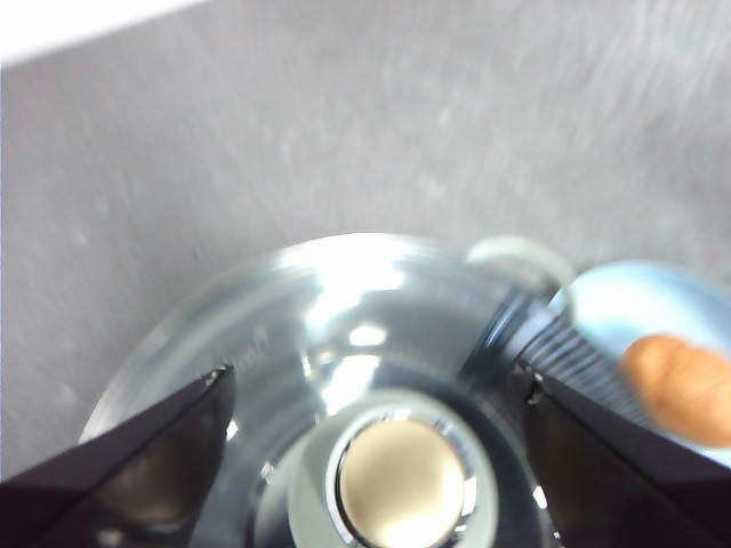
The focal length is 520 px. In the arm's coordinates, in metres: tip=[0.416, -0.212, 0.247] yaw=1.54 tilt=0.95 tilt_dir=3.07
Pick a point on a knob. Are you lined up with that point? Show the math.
Knob: pixel (402, 477)
Going straight down, the gripper lands at: (368, 429)
Error right in the image ≈ 0.010 m
Error up in the image ≈ -0.014 m
Image right, in the arm's axes = (cos(yaw), sin(yaw)) = (cos(1.54), sin(1.54)) = (0.031, 1.000)
Image up, in the arm's axes = (-sin(yaw), cos(yaw)) = (-1.000, 0.031)
Move = error right * image right + error up * image up = 0.010 * (0.031, 1.000) + (-0.014) * (-1.000, 0.031) = (0.014, 0.010) m
Goal = tip + move = (0.416, -0.212) + (0.014, 0.010) = (0.430, -0.202) m
Distance to move = sqrt(0.014^2 + 0.010^2) = 0.017 m
Lined up (within 0.02 m)? 0.017 < 0.02, so yes
